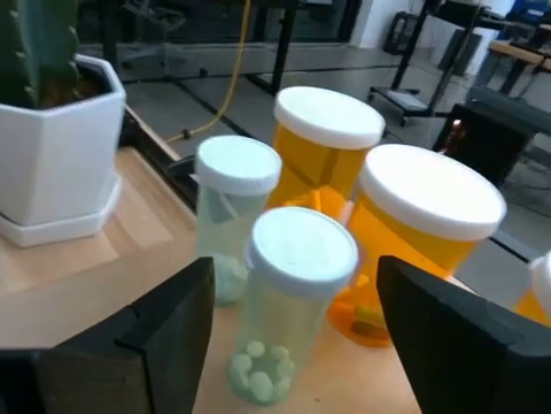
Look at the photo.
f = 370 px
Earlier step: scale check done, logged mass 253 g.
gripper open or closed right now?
open
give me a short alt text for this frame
A gripper reaches toward green and orange pill bottles with white lids on a wooden surface, next to a potted cactus.
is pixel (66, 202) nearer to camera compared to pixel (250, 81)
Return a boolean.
True
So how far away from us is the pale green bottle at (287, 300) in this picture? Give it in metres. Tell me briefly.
0.09 m from the camera.
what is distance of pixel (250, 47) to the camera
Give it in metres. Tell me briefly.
Its depth is about 3.84 m.
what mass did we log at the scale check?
The scale check logged 253 g.
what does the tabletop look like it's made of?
light wood or wood laminate
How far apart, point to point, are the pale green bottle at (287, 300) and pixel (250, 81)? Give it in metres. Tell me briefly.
I get 3.41 m.
